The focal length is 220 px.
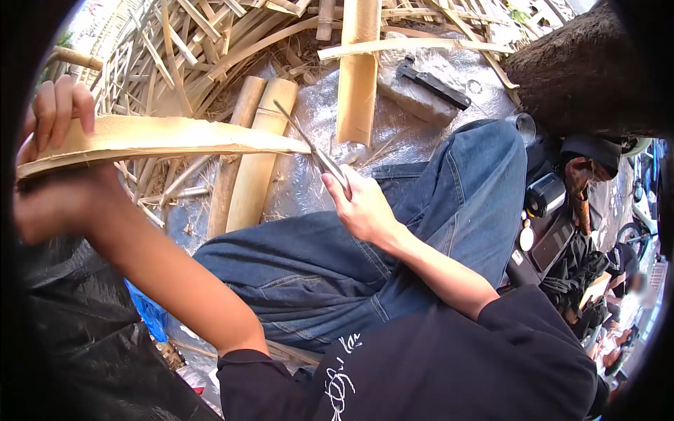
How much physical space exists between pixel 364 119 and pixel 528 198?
0.44m

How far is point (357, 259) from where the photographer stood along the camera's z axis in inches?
16.52

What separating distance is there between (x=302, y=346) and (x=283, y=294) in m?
0.15

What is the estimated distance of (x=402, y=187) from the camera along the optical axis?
0.47 meters

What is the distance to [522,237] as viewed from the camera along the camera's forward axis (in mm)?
400

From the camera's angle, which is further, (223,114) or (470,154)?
(223,114)

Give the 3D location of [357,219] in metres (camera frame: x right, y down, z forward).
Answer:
(0.018, 0.018, 0.303)

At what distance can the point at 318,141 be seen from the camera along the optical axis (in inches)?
19.52

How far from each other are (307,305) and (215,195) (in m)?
0.35

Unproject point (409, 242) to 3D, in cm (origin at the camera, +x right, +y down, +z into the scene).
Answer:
(9.8, 5.5, 31.6)

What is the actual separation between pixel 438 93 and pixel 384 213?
0.882 feet

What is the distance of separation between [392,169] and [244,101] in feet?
1.25

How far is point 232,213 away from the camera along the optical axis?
17.94 inches

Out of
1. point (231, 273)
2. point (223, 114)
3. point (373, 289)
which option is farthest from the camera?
point (223, 114)

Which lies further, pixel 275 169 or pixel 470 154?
pixel 275 169

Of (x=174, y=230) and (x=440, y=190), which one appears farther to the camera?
(x=174, y=230)

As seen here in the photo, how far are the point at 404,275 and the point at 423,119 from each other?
13.13 inches

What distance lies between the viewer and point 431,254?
0.32 meters

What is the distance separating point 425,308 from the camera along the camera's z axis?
33.6 cm

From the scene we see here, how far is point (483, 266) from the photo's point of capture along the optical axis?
1.098 ft

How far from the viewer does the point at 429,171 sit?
0.37 metres

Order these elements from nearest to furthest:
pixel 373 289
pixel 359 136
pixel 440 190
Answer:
pixel 440 190
pixel 373 289
pixel 359 136

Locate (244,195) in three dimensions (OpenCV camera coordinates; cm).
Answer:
(-22.5, -2.7, 44.7)
